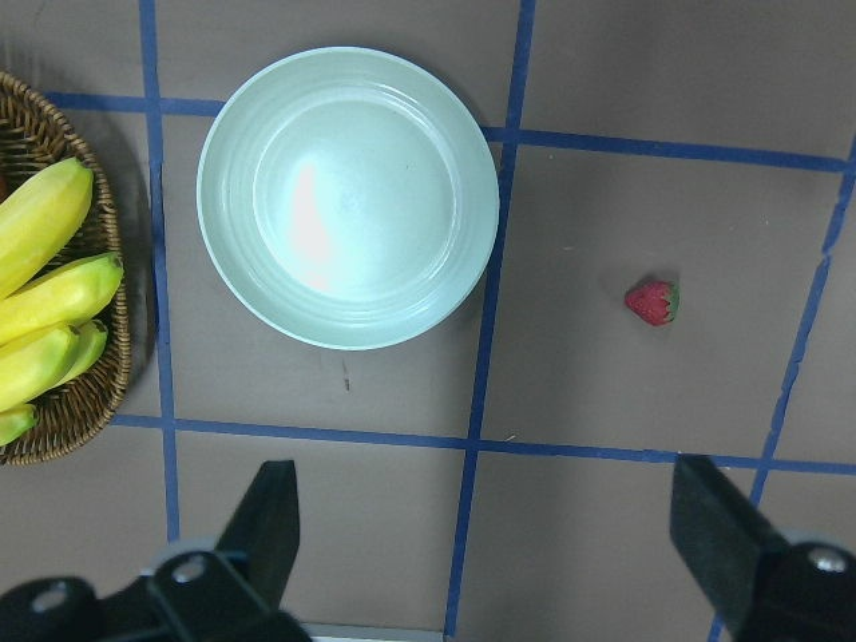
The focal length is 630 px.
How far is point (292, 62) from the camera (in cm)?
38.4
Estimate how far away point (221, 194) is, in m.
0.415
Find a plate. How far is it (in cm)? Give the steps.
Pixel: (349, 194)
Edge pixels: (197, 198), (498, 198)
Apparent size = 498 − 197 = 301 px
Actual size ≈ 19.6 cm
Depth = focal length × actual size / apparent size = 630 × 19.6 / 301 = 41.0 cm
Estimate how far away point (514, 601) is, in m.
0.551
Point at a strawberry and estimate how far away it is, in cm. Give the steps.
Pixel: (656, 300)
Edge pixels: (625, 303), (678, 303)
Apparent size = 678 − 625 = 53 px
Actual size ≈ 3.6 cm
Depth = focal length × actual size / apparent size = 630 × 3.6 / 53 = 42.8 cm
